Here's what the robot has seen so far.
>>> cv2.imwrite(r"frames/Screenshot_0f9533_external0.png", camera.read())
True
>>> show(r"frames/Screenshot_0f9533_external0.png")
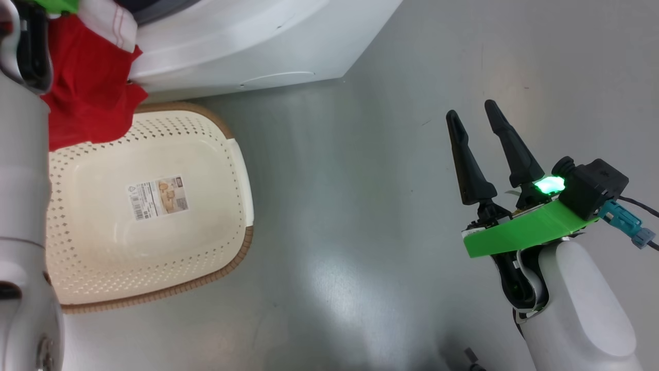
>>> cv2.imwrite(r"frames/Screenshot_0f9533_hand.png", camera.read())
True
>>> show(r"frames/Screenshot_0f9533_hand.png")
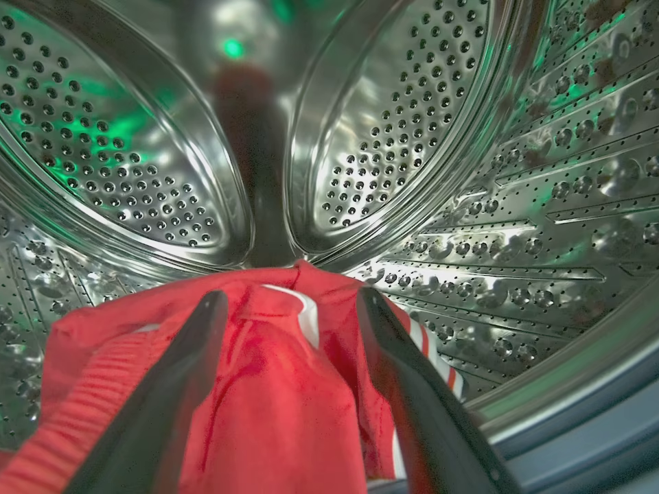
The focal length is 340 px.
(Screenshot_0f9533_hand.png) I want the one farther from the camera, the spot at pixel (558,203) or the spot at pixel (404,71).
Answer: The spot at pixel (404,71)
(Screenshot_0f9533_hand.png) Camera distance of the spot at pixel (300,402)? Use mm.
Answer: 113 millimeters
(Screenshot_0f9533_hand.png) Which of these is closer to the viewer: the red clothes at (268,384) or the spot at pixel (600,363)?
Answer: The red clothes at (268,384)
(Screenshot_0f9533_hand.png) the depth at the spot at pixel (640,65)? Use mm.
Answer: 226 millimeters
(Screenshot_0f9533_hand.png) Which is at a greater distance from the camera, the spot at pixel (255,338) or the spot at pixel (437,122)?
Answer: The spot at pixel (437,122)
